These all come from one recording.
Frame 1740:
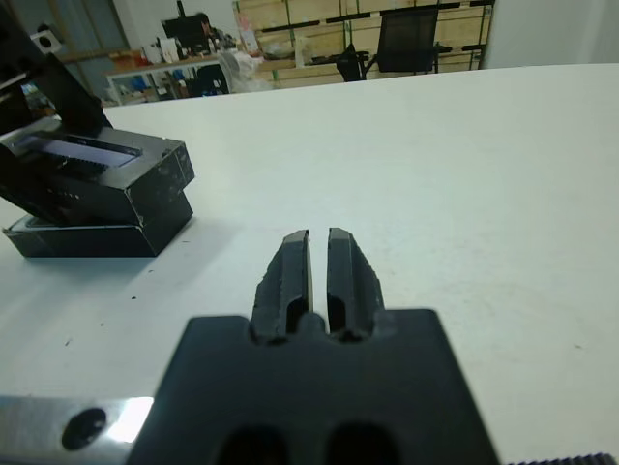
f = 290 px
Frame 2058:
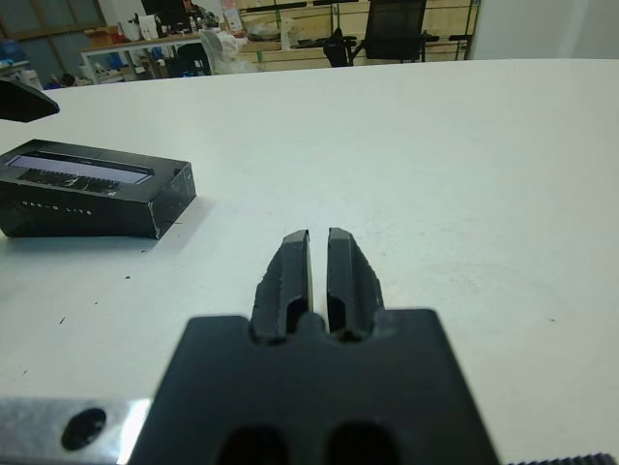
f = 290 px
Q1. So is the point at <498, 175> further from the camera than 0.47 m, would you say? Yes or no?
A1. No

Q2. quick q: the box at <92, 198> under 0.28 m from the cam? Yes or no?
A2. Yes

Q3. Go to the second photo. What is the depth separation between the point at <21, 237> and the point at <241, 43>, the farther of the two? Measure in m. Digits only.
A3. 2.27

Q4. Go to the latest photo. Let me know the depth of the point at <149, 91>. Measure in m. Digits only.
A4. 0.55

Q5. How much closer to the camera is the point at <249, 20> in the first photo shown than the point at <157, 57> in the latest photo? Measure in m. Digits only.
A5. 0.95

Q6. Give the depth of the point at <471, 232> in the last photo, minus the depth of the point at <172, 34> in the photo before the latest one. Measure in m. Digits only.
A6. -3.36

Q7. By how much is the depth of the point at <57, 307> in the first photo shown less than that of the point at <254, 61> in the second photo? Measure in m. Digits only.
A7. 2.36

